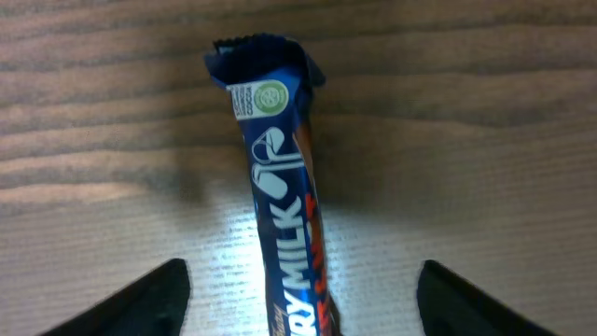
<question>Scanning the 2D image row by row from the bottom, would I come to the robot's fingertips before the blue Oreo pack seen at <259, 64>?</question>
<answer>Yes.</answer>
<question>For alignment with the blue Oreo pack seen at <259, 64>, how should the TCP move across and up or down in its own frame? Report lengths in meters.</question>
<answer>Left by 0.011 m; up by 0.061 m.</answer>
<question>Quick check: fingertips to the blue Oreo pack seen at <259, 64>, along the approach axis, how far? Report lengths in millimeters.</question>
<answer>21 mm.</answer>
